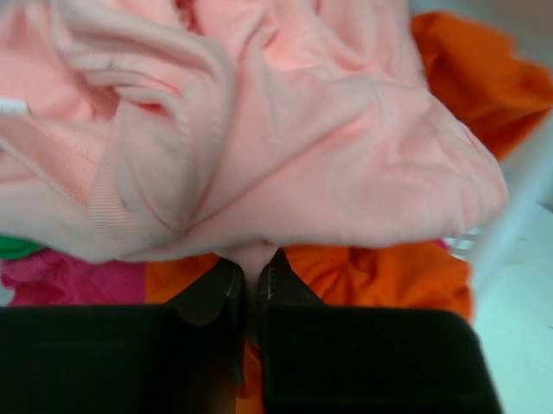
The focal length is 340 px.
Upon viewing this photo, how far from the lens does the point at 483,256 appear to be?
0.19 metres

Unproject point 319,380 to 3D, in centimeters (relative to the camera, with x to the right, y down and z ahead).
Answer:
(0.4, 1.5, 3.0)

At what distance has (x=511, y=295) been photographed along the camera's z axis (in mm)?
272

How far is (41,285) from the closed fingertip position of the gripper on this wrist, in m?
0.18

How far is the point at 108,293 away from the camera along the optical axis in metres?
0.24

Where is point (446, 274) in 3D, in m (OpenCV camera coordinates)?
(0.095, 0.035, 0.181)

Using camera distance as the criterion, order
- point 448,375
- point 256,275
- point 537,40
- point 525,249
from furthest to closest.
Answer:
point 525,249, point 537,40, point 256,275, point 448,375

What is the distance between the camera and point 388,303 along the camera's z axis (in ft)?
0.61

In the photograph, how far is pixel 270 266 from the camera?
0.11m

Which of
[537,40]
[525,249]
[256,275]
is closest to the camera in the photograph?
[256,275]

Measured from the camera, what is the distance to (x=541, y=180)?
18.9 centimetres

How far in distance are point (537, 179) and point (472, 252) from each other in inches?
2.16

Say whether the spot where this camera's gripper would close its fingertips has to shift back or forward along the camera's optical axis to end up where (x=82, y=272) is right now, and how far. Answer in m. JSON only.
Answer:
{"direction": "forward", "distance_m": 0.088}

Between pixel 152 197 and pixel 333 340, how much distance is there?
87 mm

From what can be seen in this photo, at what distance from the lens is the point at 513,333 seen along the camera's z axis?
0.27m

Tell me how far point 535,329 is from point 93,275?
34.2cm

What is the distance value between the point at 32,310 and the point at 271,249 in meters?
0.08

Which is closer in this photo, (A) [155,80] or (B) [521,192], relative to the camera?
(A) [155,80]

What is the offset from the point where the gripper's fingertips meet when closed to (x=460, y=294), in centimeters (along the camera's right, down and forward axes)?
(10.7, 2.8, 3.0)

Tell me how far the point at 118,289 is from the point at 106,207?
0.15 metres

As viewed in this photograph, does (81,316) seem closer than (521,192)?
Yes

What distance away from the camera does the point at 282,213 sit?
0.11 metres

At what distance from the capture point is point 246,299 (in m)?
0.08

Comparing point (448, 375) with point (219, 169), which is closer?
point (448, 375)

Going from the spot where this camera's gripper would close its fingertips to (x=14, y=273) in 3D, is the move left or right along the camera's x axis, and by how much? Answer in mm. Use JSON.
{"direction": "left", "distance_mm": 163}

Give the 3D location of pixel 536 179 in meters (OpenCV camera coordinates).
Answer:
(0.152, -0.017, 0.191)

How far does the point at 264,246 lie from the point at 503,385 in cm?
26.9
